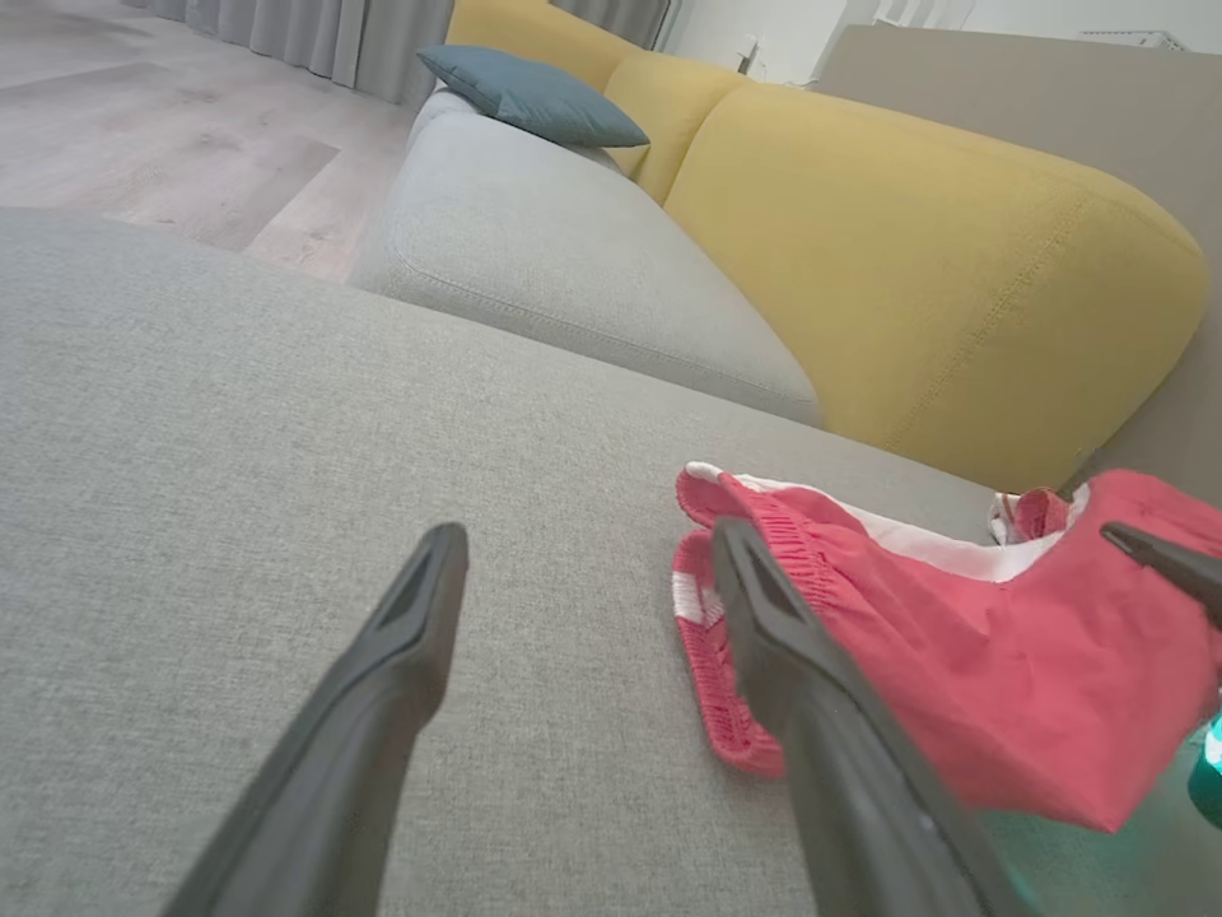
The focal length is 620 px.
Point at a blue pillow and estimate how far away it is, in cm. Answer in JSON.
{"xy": [535, 94], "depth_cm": 153.3}
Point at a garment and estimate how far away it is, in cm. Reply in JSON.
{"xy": [980, 662], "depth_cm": 23.5}
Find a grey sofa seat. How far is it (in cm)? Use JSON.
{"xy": [560, 254], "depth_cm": 70.0}
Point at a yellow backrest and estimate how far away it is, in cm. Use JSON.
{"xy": [915, 254], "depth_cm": 74.4}
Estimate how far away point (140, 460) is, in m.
0.222
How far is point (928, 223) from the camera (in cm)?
73.9
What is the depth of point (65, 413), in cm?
22.6
